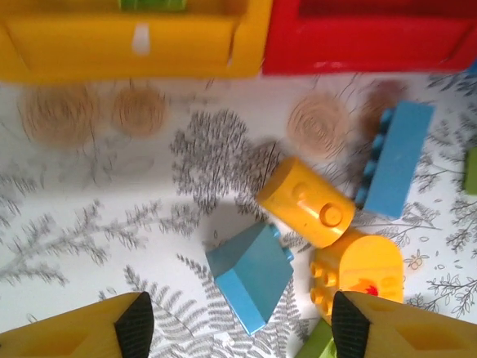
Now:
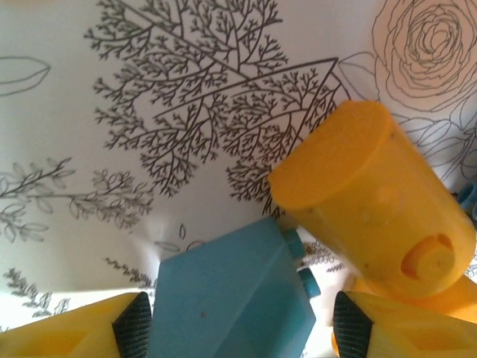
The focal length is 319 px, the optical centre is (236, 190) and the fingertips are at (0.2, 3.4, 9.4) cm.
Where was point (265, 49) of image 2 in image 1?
[244, 142]
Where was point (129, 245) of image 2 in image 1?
[189, 246]
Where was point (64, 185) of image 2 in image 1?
[157, 215]
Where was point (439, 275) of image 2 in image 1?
[337, 223]
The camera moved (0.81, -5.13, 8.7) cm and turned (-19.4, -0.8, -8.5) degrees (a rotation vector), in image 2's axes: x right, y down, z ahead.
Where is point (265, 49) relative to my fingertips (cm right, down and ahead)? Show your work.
In image 1: (244, 142)
Lens distortion: small, but the parallax is too slight for a reliable depth
Depth by eye ≈ 8.0 cm
Right of the camera = (x - centre x) * depth / focal length = (265 - 236) * 8.0 / 319 = 0.7 cm
Down from the camera = (y - centre y) * depth / focal length = (49 - 190) * 8.0 / 319 = -3.5 cm
From the fingertips = (right, down, depth) - fingertips = (0.7, -3.5, 8.0) - (0.2, 3.4, 9.4) = (0.5, -6.9, -1.4) cm
If I closed now, would that point be between the fingertips? no
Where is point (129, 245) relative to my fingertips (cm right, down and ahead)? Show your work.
In image 1: (189, 246)
Lens distortion: small
Without the rotation = (189, 246) rotated by (19.4, 0.8, 8.5) degrees = (194, 130)
Disparity in y = 130 - 245 = -115 px
Pixels from centre = 130 - 190 = -60 px
Depth = (focal length * move down - pixels from centre * move ahead) / disparity = (319 * (-5.13) - (-60) * 8.7) / (-115) = (-1636.47 - (-522)) / (-115) = -1114.47 / (-115) = 9.7 cm
Right of the camera = (x - centre x) * depth / focal length = (129 - 236) * 9.7 / 319 = -3.3 cm
Down from the camera = (y - centre y) * depth / focal length = (245 - 190) * 9.7 / 319 = 1.7 cm
From the fingertips = (right, down, depth) - fingertips = (-3.3, 1.7, 9.7) - (0.2, 3.4, 9.4) = (-3.5, -1.7, 0.3) cm
If I closed now, would that point be between the fingertips? maybe
